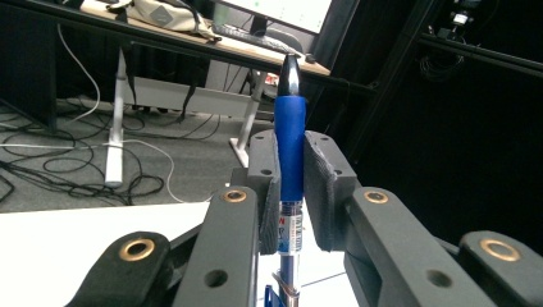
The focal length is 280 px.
Q1. how far behind the surface at <314, 188>, depth-wise, is the surface at <68, 122>? Round it. Don't use digits.
A1. One hundred forty-seven centimetres

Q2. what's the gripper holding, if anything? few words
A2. a blue pen

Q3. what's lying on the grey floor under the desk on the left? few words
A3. tangled cables

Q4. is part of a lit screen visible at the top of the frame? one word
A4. Yes

Q5. Judging from the image, how far is the surface at <361, 246> from the blue pen at <290, 137>? Round it. Don't use digits.
A5. Five centimetres

